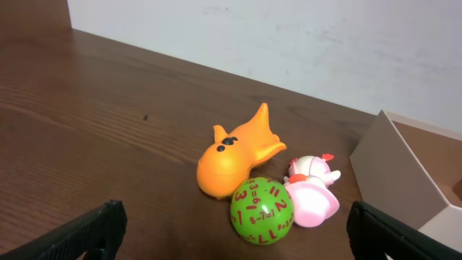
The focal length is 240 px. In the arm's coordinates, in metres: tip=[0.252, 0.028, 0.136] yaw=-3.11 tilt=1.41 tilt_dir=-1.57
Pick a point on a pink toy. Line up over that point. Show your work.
Pink toy: pixel (316, 204)
Going straight down, the gripper lands: below the image
Gap right in the image ≈ 0.115 m
Gap up in the image ≈ 0.099 m
Image right, in the arm's axes = (cos(yaw), sin(yaw)) = (cos(-3.11), sin(-3.11)) = (-1.000, -0.032)
Image up, in the arm's axes = (-sin(yaw), cos(yaw)) = (0.032, -1.000)
Move = gap right × image right + gap up × image up = 0.115 × (-1.000, -0.032) + 0.099 × (0.032, -1.000) = (-0.112, -0.103) m
Target = tip + move = (0.252, 0.028) + (-0.112, -0.103) = (0.140, -0.075) m
Length of the move = √((-0.112)² + (-0.103)²) = 0.152 m
Lined up already (within 0.02 m)? 0.152 ≥ 0.02, so no
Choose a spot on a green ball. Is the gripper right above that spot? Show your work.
Green ball: pixel (262, 203)
Going straight down, the gripper lands: below the image
Gap right in the image ≈ 0.048 m
Gap up in the image ≈ 0.079 m
Image right, in the arm's axes = (cos(yaw), sin(yaw)) = (cos(-3.11), sin(-3.11)) = (-1.000, -0.032)
Image up, in the arm's axes = (-sin(yaw), cos(yaw)) = (0.032, -1.000)
Move = gap right × image right + gap up × image up = 0.048 × (-1.000, -0.032) + 0.079 × (0.032, -1.000) = (-0.045, -0.081) m
Target = tip + move = (0.252, 0.028) + (-0.045, -0.081) = (0.207, -0.053) m
Length of the move = √((-0.045)² + (-0.081)²) = 0.093 m
Lined up (within 0.02 m)? 0.093 ≥ 0.02, so no
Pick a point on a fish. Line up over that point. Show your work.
Fish: pixel (242, 149)
Going straight down, the gripper lands: below the image
Gap right in the image ≈ 0.031 m
Gap up in the image ≈ 0.146 m
Image right, in the arm's axes = (cos(yaw), sin(yaw)) = (cos(-3.11), sin(-3.11)) = (-1.000, -0.032)
Image up, in the arm's axes = (-sin(yaw), cos(yaw)) = (0.032, -1.000)
Move = gap right × image right + gap up × image up = 0.031 × (-1.000, -0.032) + 0.146 × (0.032, -1.000) = (-0.026, -0.147) m
Target = tip + move = (0.252, 0.028) + (-0.026, -0.147) = (0.226, -0.119) m
Length of the move = √((-0.026)² + (-0.147)²) = 0.149 m
Lined up already (within 0.02 m)? 0.149 ≥ 0.02, so no
